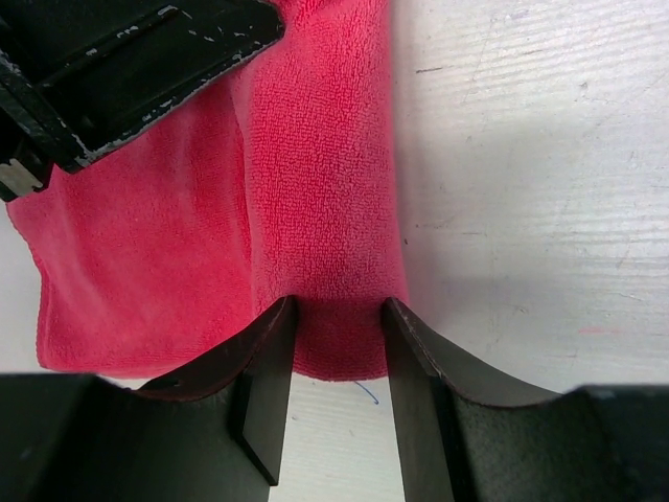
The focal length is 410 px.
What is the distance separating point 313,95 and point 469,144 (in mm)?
60

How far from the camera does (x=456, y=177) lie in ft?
0.520

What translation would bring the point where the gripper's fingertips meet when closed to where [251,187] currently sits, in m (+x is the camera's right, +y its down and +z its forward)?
(-0.033, -0.044, 0.005)

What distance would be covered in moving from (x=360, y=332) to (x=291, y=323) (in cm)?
3.0

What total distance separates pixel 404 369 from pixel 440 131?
93mm

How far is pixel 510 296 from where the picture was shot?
0.164m

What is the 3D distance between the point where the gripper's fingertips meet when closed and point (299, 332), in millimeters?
21

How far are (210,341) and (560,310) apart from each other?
0.164m

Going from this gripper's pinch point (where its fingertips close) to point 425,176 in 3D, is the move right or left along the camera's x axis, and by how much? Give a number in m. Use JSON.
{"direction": "right", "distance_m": 0.034}

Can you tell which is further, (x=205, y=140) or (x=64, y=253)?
(x=64, y=253)

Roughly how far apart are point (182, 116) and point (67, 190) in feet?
0.267

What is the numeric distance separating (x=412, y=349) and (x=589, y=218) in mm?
93

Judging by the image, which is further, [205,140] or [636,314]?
[205,140]

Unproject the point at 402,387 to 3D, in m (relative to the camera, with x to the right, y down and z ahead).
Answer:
(0.016, 0.035, 0.111)

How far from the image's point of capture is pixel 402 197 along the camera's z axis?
168mm

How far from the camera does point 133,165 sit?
19.5 centimetres

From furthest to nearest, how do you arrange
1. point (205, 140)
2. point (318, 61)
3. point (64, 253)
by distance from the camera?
point (64, 253) → point (205, 140) → point (318, 61)

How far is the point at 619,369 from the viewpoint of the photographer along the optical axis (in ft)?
0.515

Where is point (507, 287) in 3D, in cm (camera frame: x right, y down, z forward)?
(6.6, 1.2, 16.3)

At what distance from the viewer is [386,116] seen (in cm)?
14.8

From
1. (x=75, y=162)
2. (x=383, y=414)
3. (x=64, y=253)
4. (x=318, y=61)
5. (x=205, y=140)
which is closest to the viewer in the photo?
(x=75, y=162)

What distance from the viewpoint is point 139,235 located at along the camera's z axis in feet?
0.679

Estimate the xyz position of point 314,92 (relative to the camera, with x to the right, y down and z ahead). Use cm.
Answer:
(-1.0, -5.8, 14.3)

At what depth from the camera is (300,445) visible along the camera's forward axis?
23.0cm

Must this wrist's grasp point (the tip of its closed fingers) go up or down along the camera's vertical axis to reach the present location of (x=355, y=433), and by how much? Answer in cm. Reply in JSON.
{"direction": "down", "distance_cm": 7.4}

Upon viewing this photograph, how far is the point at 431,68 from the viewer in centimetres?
15.0

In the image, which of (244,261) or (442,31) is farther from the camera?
(244,261)
